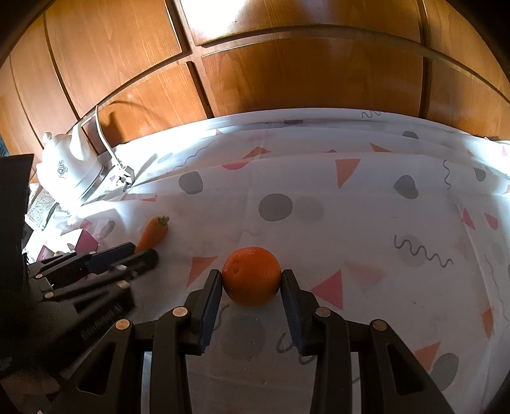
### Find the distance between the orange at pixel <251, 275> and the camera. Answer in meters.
0.11 m.

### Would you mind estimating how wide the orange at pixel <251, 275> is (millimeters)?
34 mm.

